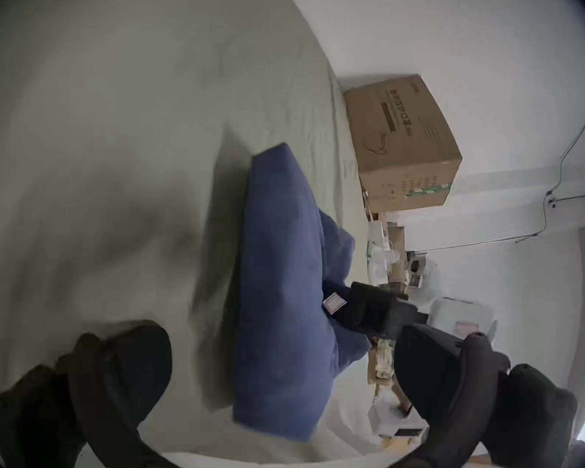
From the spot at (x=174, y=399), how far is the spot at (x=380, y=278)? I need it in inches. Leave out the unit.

34.8

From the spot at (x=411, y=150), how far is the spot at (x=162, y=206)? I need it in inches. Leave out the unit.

38.5

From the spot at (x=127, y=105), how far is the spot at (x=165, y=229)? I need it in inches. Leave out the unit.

2.7

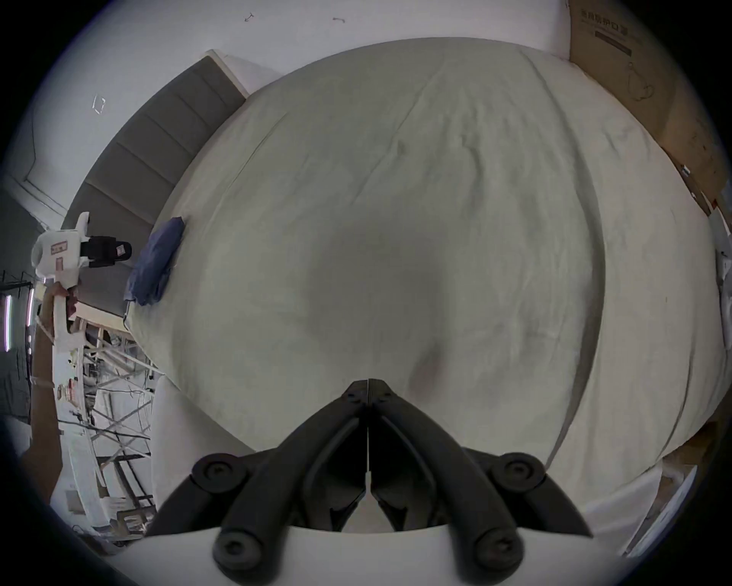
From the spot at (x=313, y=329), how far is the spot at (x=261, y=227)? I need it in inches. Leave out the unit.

5.5

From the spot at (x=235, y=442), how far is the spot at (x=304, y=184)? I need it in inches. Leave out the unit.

11.6

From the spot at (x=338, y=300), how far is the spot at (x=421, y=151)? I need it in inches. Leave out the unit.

6.6

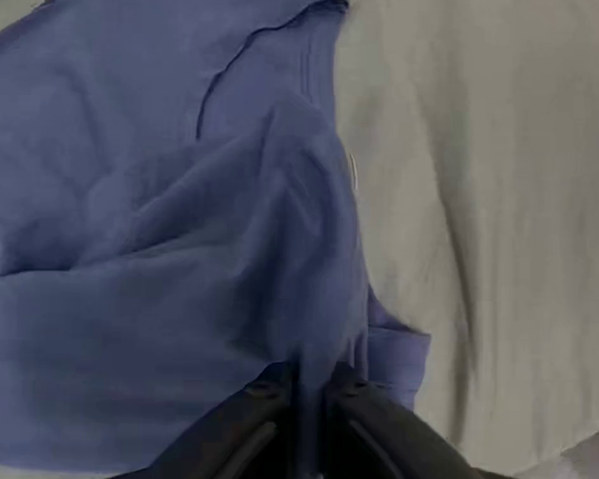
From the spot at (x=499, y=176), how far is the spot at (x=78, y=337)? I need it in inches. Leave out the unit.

7.8

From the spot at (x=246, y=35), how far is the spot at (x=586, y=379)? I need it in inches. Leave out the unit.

9.3

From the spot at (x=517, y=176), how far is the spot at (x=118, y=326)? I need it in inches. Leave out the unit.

7.2

